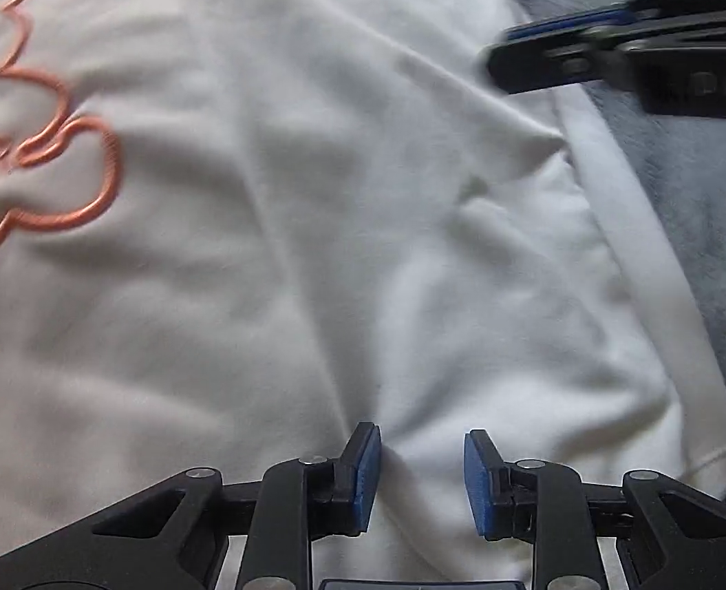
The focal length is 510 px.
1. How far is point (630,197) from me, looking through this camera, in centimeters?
21.5 cm
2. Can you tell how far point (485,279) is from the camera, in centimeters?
17.8 cm
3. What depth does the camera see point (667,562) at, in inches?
2.2 in
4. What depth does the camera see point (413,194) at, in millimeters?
185 mm
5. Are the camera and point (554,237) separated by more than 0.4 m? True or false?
False
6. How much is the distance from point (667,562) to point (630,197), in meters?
0.200 m
